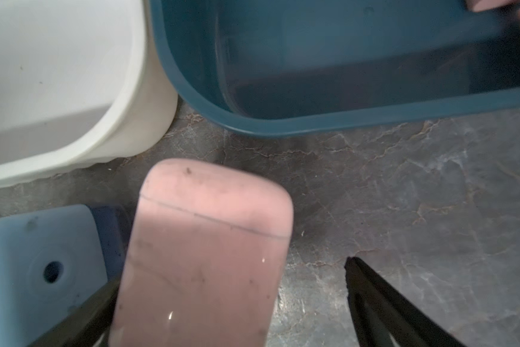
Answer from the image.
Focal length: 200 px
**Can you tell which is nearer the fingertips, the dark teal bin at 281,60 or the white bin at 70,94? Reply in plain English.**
From the fingertips, the nearer of the dark teal bin at 281,60 and the white bin at 70,94 is the dark teal bin.

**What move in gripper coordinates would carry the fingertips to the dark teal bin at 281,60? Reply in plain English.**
In the gripper's own frame, the offset from the fingertips to the dark teal bin at 281,60 is 2.5 cm to the right, 8.4 cm up and 9.5 cm forward.

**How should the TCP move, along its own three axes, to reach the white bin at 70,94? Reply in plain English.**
In the tool frame, the offset from the fingertips to the white bin at 70,94 is 13.8 cm to the left, 6.2 cm up and 9.8 cm forward.

